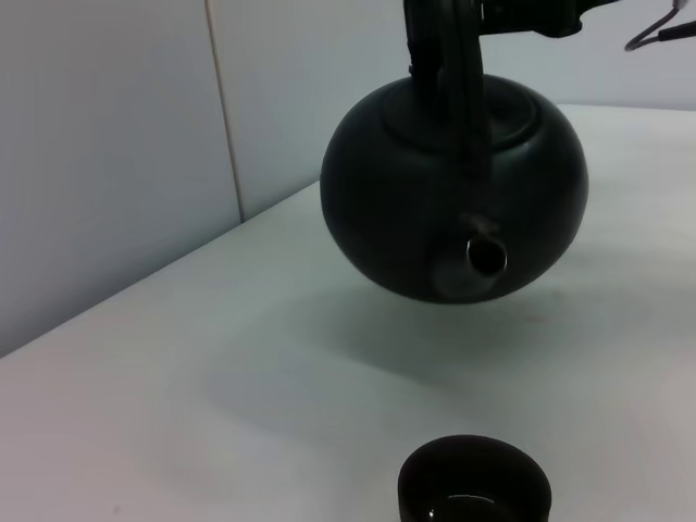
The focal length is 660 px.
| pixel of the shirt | No shirt visible. |
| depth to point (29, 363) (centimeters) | 38.0 |
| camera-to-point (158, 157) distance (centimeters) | 46.7 |
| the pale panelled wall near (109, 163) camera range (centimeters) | 43.6 |
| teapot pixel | (413, 184) |
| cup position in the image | (472, 495) |
